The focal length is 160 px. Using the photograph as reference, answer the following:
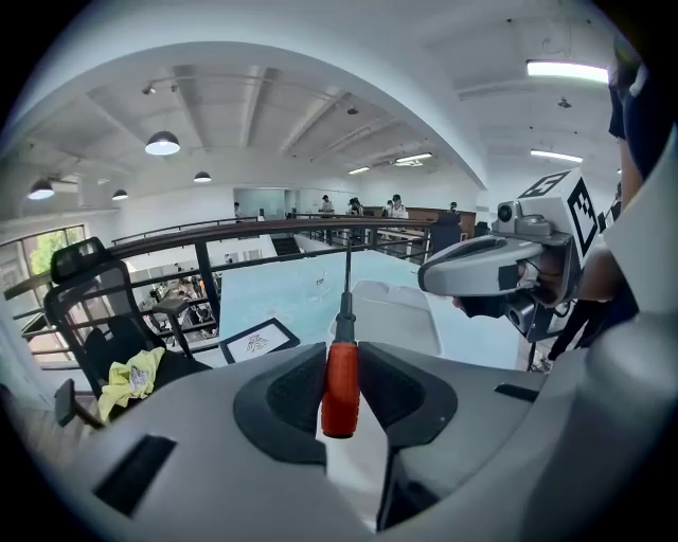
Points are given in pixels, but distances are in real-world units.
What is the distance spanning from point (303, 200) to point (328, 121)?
2963 mm

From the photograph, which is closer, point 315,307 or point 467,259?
point 467,259

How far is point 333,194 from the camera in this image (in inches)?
243.50

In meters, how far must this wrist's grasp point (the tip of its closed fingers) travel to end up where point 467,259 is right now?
0.11

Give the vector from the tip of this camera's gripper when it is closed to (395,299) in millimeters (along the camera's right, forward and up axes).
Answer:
(135, 275, -25)

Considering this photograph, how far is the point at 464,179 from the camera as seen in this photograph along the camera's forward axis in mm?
3774

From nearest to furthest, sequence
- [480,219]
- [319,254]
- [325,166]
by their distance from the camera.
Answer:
[319,254], [480,219], [325,166]

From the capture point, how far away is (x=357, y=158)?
218.19 inches

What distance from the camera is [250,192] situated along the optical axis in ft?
16.68

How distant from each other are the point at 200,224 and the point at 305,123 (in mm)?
4767

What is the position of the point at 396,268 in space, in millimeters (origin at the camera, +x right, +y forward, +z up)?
(333, 885, -1)

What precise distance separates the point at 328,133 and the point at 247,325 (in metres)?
5.67

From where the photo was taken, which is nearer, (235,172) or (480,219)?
(480,219)

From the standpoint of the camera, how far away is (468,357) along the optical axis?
28.5 centimetres

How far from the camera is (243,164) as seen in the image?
4.60 metres

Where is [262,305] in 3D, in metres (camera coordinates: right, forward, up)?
(-0.248, 0.484, -0.122)

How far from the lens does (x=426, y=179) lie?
462.8 cm

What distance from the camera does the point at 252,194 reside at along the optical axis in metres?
5.14

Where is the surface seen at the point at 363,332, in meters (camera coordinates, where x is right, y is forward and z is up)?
(0.045, 0.272, -0.116)

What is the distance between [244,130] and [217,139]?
3.262ft

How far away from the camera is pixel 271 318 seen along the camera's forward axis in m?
0.43

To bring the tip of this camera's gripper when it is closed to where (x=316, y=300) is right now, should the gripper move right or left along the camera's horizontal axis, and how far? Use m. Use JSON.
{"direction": "left", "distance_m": 0.084}

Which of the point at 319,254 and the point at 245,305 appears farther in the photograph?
the point at 319,254

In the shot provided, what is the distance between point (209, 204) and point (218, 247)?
157.2cm

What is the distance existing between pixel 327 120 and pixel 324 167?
2707mm

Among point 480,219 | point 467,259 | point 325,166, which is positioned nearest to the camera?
point 467,259

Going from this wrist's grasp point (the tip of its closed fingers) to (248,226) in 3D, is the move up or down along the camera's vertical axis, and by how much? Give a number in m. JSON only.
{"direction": "up", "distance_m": 0.297}
